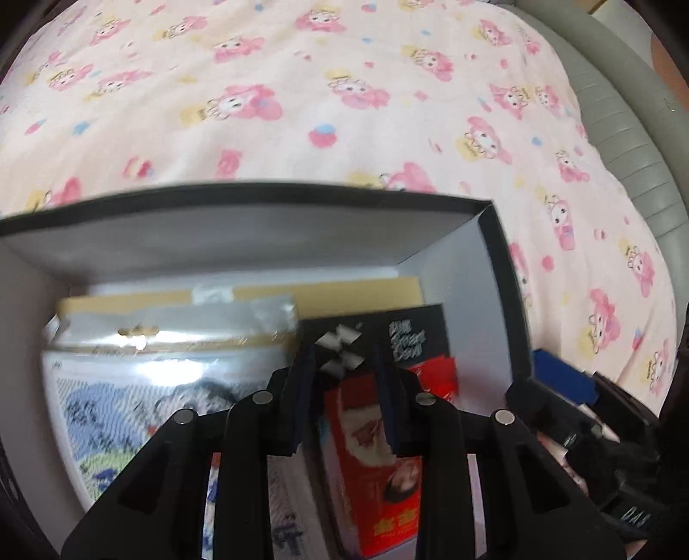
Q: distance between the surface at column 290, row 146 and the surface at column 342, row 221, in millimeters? About 136 millimeters apart.
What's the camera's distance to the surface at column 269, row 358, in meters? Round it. About 0.13 meters from the camera.
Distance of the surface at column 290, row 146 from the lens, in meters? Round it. 0.21 meters from the camera.
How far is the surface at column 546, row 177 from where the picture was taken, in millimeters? Its depth is about 286 millimeters.
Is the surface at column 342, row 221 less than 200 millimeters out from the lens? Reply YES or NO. YES
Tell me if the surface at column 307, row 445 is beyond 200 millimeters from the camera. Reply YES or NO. NO
